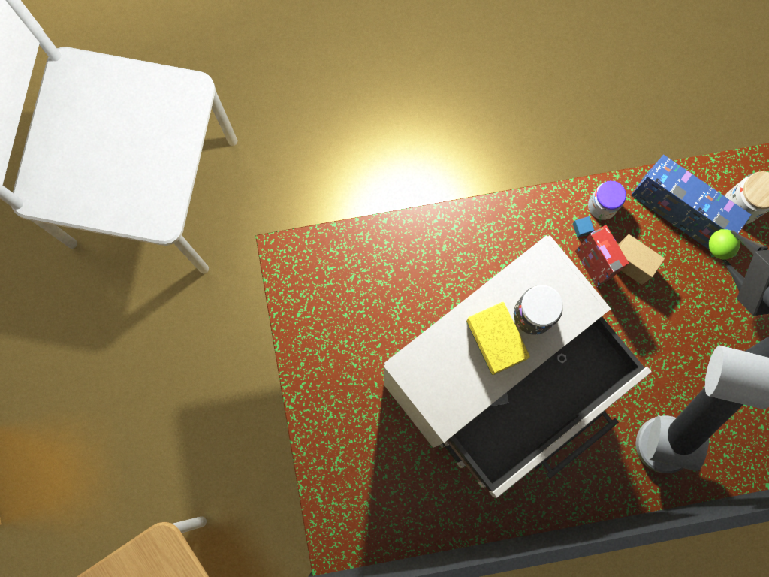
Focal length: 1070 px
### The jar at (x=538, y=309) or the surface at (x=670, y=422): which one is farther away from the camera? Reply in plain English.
The surface at (x=670, y=422), by depth.

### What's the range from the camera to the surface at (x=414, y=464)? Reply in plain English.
Maybe 228 cm.

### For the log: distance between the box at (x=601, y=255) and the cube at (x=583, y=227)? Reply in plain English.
roughly 16 cm

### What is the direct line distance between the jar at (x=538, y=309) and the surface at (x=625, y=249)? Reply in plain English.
Best guess: 54 cm.

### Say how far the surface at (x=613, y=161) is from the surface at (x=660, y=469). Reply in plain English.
~110 cm

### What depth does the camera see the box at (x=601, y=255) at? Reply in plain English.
The depth is 219 cm.

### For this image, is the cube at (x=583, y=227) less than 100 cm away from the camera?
no

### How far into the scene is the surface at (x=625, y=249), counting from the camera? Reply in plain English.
Roughly 226 cm.

